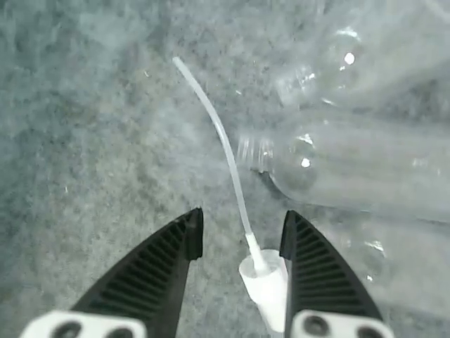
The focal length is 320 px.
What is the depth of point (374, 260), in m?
0.169
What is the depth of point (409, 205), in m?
0.158
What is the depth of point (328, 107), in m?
0.153
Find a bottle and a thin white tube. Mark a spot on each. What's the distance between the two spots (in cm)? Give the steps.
Bottle: pixel (330, 156), depth: about 15.8 cm
Thin white tube: pixel (190, 77), depth: about 15.4 cm
Offset in the image plane: about 7.9 cm
Depth offset = 15.8 - 15.4 = 0.4 cm
Total distance = sqrt(offset in the image plane^2 + depth offset^2) = sqrt(7.9^2 + 0.4^2) = 7.9 cm
